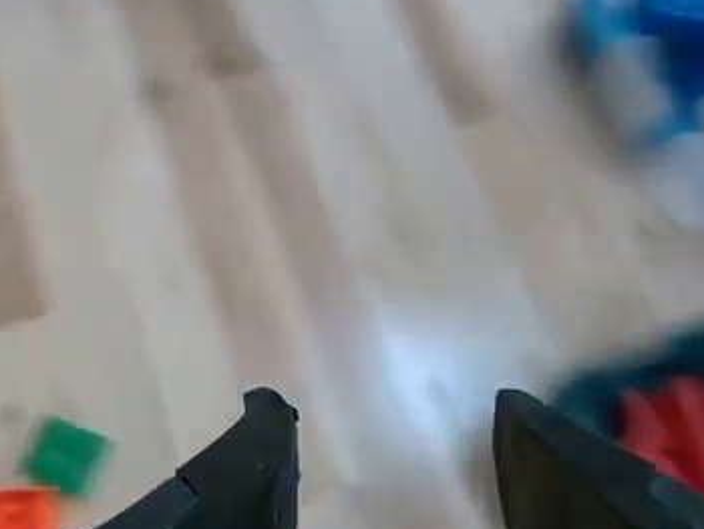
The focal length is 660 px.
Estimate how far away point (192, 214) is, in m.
0.385
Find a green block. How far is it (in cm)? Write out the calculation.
Position in the image: (69, 451)
Opposite edges: (34, 441), (93, 470)
Size in pixels = √((93 - 34)² + (470 - 441)²) = 66 px
Real size ≈ 3.3 cm
Distance from the camera = focal length · real size / size in pixels = 660 · 3.3 / 66 = 33.0 cm
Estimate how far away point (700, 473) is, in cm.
32.6
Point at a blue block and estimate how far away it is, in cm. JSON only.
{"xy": [690, 9], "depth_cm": 38.1}
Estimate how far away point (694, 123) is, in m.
0.400
